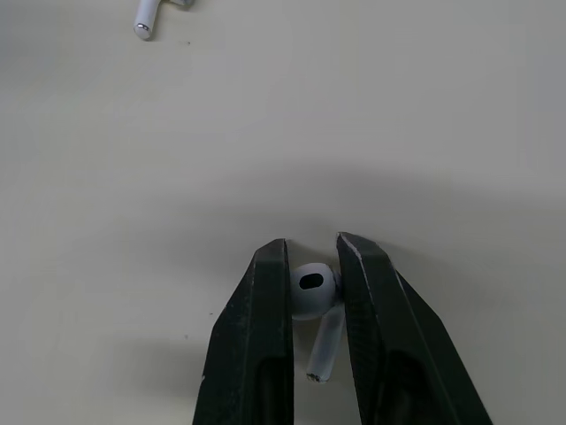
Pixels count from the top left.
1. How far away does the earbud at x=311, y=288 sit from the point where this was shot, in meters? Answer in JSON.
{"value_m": 0.089}
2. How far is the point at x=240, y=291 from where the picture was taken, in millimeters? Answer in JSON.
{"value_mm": 75}
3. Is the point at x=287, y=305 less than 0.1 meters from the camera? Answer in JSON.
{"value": true}
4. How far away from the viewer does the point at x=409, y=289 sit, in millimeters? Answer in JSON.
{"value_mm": 72}
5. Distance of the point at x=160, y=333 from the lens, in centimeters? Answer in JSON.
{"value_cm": 10.9}
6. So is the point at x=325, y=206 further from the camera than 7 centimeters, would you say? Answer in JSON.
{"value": true}
